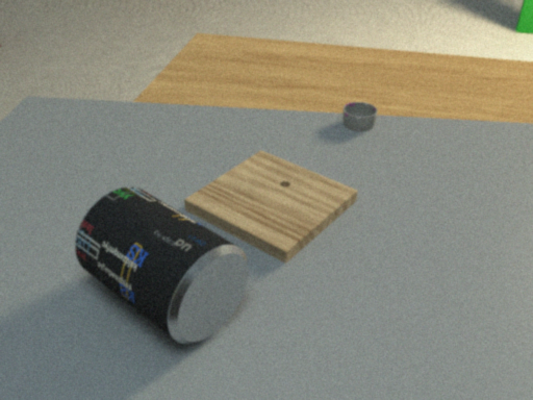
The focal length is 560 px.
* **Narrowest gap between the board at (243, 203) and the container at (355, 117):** 11.3 cm
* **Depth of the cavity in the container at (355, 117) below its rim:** 1.5 cm
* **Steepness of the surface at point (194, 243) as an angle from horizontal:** 2°
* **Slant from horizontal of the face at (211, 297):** 90°
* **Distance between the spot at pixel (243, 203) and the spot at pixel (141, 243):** 14.8 cm
